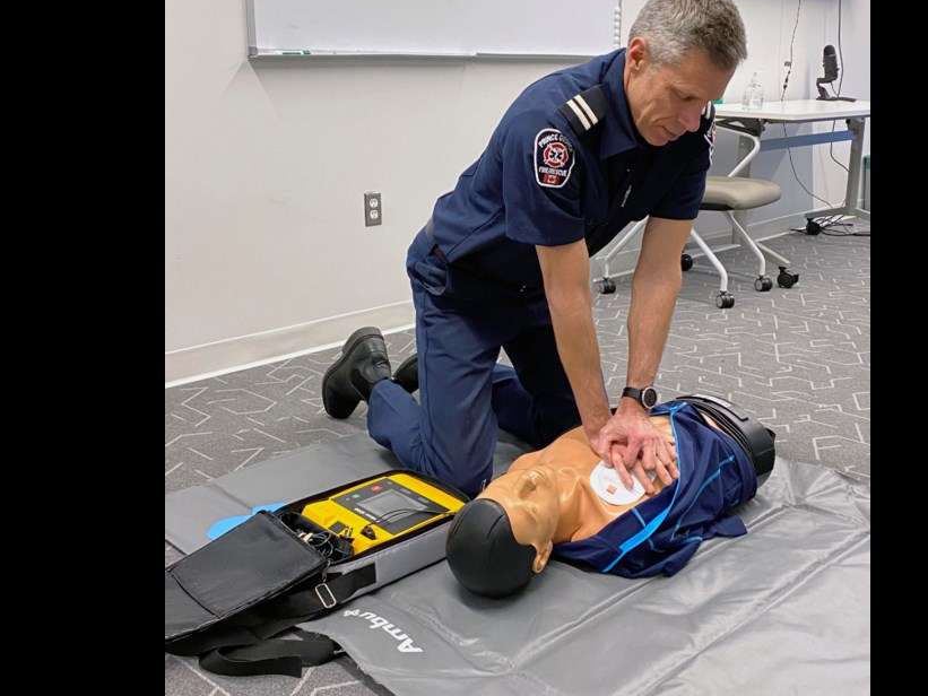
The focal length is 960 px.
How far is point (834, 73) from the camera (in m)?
5.34
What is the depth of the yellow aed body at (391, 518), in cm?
195.9
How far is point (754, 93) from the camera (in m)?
4.85
